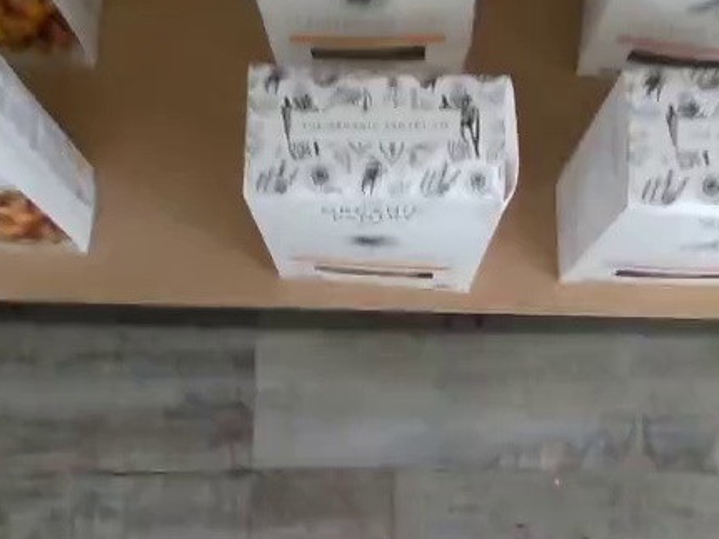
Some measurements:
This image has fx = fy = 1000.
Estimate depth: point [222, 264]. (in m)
approximately 0.636m
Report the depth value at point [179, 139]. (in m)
approximately 0.655m
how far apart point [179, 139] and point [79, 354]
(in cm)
approximately 17.0cm
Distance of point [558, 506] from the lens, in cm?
approximately 66.4cm
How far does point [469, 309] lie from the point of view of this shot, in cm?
approximately 63.0cm
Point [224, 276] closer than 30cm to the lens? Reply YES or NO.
NO
